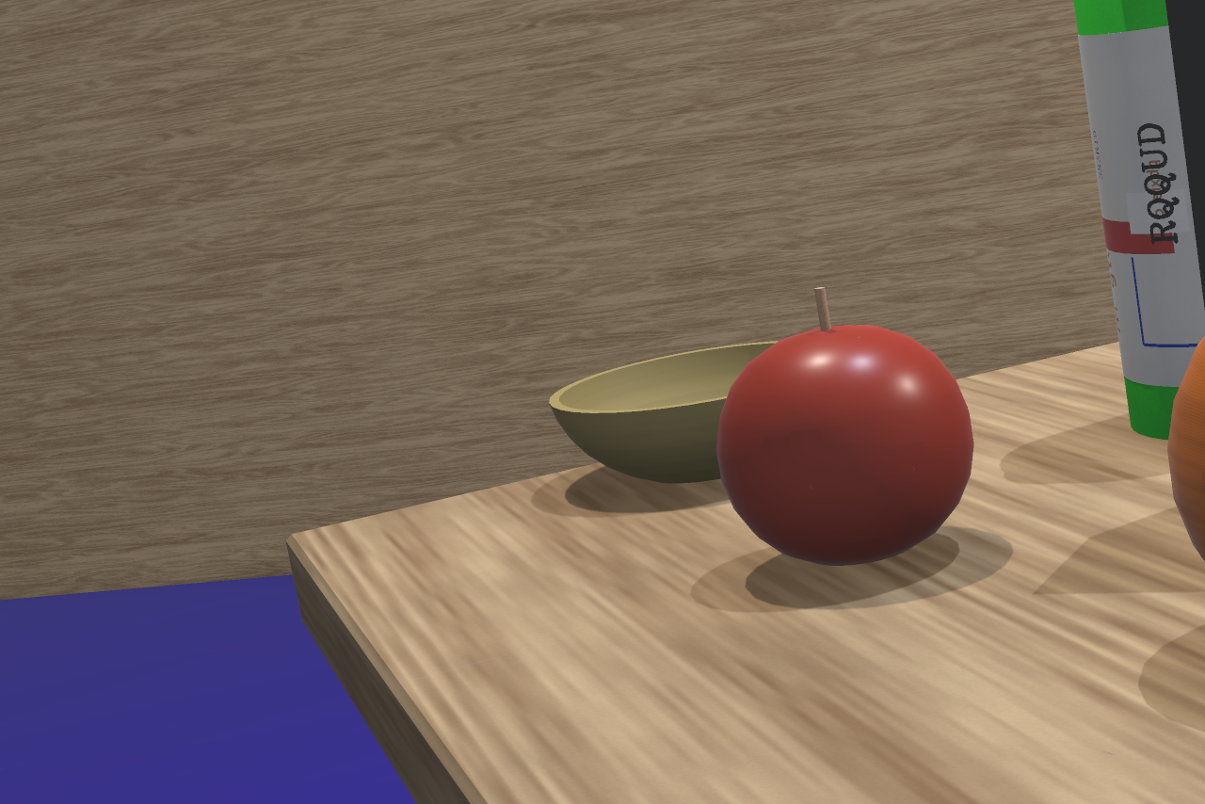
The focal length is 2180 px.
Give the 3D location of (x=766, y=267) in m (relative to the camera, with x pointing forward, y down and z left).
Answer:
(3.882, -0.239, -0.293)

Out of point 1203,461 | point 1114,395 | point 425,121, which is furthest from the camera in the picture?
point 425,121

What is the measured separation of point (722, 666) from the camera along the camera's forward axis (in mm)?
462

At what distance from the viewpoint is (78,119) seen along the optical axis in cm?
425.4

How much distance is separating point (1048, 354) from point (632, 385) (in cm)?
316.6

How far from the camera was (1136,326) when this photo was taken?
0.587 m

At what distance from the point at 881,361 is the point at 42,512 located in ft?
13.709

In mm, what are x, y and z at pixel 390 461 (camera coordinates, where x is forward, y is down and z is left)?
(4209, 116, 410)

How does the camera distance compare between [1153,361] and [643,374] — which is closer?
[1153,361]

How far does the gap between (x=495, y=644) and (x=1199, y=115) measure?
0.656ft

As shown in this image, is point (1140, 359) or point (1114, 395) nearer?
point (1140, 359)

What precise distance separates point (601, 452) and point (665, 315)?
3.339 meters

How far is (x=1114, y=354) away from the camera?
71.3cm

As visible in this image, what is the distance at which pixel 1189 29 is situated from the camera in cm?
48.1

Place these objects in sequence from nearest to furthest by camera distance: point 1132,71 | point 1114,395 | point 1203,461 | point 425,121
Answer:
point 1203,461
point 1132,71
point 1114,395
point 425,121

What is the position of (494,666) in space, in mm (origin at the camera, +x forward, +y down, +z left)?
(491, 60, 24)

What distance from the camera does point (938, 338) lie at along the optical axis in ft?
12.511

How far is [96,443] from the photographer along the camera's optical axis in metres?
4.411

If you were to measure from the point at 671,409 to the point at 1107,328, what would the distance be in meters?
3.223

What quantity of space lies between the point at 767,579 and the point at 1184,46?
15.6 cm

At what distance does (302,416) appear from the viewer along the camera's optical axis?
4.247 meters

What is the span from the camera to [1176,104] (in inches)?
22.07

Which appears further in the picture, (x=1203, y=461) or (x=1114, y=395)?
(x=1114, y=395)
